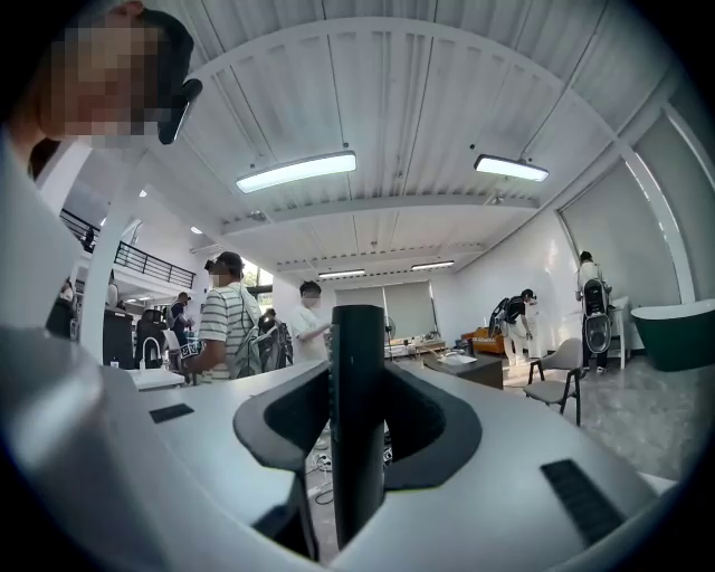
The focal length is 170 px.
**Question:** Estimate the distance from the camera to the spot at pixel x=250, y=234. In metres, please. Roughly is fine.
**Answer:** 2.8 m

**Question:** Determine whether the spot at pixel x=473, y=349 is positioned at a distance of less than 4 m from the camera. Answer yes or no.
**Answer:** Yes

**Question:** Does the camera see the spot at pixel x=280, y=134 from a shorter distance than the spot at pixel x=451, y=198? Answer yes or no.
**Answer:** Yes

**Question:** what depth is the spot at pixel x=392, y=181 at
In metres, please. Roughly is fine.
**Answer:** 2.0 m

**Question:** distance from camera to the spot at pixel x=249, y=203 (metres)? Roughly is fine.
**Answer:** 2.1 m

